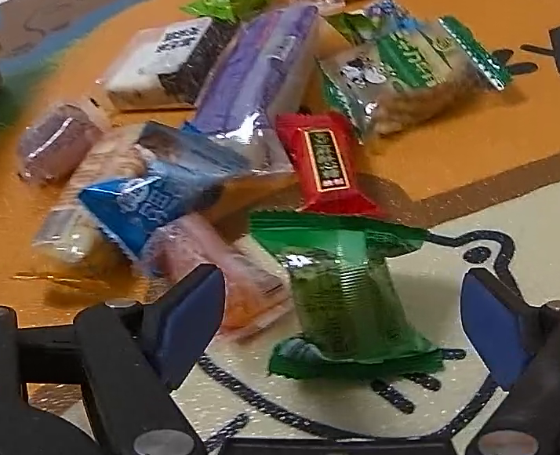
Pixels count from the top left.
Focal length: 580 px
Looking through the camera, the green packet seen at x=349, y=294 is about 16.8 centimeters away.
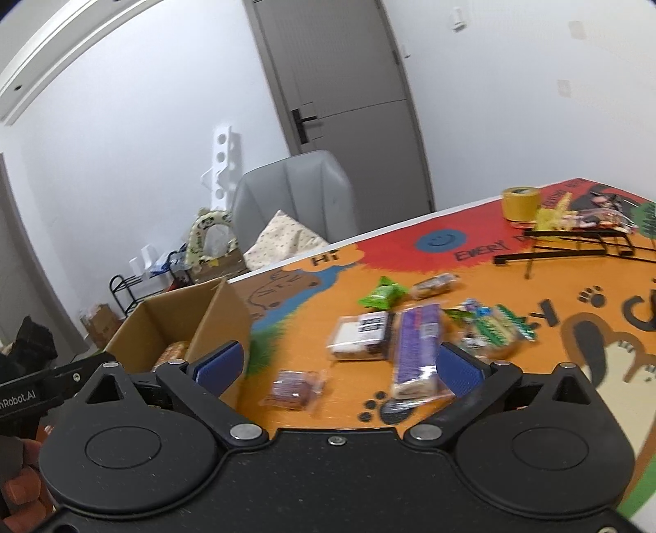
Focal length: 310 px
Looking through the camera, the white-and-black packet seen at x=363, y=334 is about 32.1 centimeters away.
